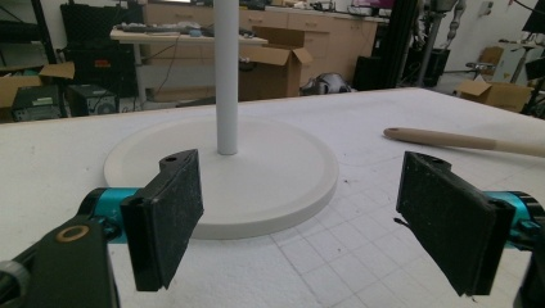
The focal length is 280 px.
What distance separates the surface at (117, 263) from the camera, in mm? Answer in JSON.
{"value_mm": 160}
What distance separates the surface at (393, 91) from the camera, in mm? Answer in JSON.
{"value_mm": 610}
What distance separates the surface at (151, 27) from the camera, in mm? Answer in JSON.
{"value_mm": 1535}
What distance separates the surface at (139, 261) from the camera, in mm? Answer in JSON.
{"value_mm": 69}
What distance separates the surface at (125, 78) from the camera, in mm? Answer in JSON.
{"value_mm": 2434}
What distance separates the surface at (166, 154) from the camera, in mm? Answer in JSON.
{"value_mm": 260}
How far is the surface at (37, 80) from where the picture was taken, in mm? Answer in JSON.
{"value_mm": 1893}
